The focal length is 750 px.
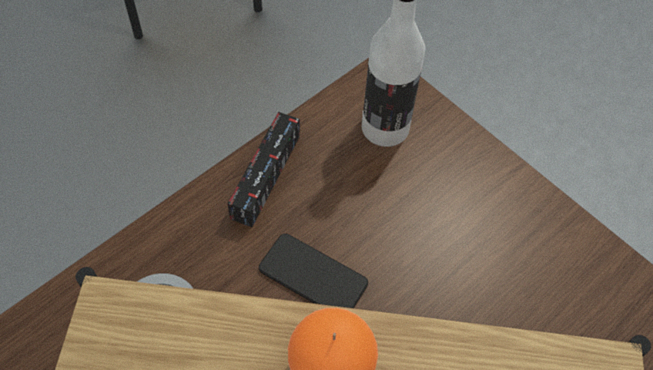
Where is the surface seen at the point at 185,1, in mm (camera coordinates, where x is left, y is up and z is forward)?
(449, 584, 2396)

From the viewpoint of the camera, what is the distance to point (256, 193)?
1.071m

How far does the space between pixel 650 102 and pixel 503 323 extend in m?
1.459

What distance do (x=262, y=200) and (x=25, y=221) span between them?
1111 mm

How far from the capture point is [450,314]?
3.387 feet

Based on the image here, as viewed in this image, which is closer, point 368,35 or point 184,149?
point 184,149

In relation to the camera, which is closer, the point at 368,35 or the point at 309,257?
the point at 309,257

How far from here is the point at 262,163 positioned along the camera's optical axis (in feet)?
3.603

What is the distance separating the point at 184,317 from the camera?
67.0 centimetres

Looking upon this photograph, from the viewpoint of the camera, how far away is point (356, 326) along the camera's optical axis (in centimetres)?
60.4

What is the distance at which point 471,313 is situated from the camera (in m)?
1.034

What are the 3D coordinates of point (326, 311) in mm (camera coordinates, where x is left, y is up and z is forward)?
(0, -103, 616)

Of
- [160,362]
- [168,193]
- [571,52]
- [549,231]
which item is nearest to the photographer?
[160,362]

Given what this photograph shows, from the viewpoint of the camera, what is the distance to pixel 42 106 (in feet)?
7.094

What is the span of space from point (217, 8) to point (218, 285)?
151.8 cm

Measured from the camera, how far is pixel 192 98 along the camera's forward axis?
7.191 ft

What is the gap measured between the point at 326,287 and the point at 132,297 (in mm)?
402

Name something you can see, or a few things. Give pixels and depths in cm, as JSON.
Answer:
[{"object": "phone", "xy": [312, 274], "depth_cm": 105.0}, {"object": "box", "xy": [264, 169], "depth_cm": 109.3}]
